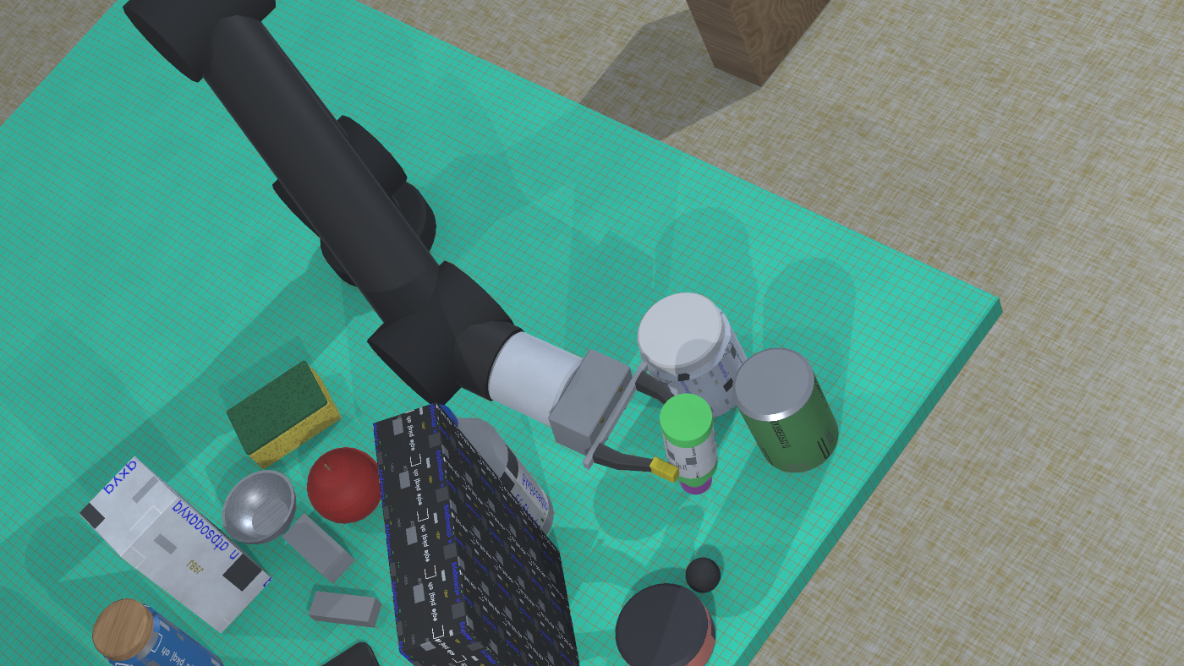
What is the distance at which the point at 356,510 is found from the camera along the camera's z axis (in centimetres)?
175.1

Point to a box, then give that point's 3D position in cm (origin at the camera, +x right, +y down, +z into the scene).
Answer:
(465, 554), at (-9.8, 17.2, 139.9)

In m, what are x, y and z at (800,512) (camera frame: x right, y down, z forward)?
(0.189, 0.163, 1.641)

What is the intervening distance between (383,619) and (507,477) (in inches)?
8.38

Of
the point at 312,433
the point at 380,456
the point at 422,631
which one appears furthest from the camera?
the point at 312,433

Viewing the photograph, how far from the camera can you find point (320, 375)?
1903mm

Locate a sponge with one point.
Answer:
(283,415)

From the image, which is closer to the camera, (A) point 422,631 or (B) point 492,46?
(A) point 422,631

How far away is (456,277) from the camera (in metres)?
1.66

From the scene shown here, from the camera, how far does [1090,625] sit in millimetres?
2374

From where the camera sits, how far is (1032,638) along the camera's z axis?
2391 millimetres

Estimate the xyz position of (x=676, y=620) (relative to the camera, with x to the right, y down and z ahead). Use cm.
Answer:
(7.4, 25.2, 158.7)

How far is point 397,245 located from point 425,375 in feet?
0.40

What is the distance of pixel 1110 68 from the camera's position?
2813 millimetres

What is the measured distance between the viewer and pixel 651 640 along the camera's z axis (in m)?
1.58

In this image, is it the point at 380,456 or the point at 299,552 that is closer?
the point at 380,456

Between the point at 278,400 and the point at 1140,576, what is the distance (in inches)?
47.16

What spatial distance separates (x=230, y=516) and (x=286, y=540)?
7.7 centimetres

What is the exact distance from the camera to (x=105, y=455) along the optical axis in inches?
76.49
